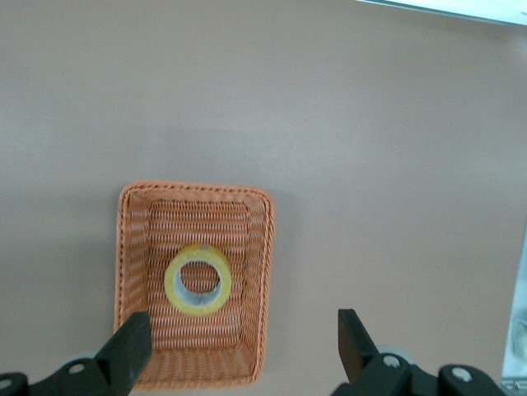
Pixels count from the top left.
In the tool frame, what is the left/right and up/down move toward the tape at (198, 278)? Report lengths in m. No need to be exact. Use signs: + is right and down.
[-0.11, 0.13]

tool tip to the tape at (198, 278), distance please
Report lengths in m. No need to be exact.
0.43

